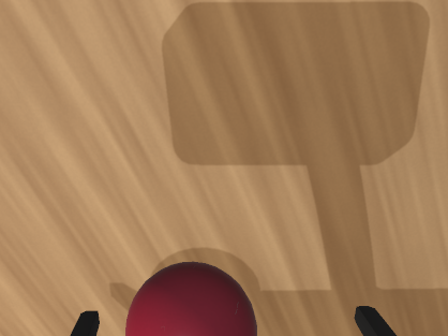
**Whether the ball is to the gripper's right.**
No.

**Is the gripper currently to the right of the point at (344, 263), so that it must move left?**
No.

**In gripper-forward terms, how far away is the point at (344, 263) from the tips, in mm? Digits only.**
17

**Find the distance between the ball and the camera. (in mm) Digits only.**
92

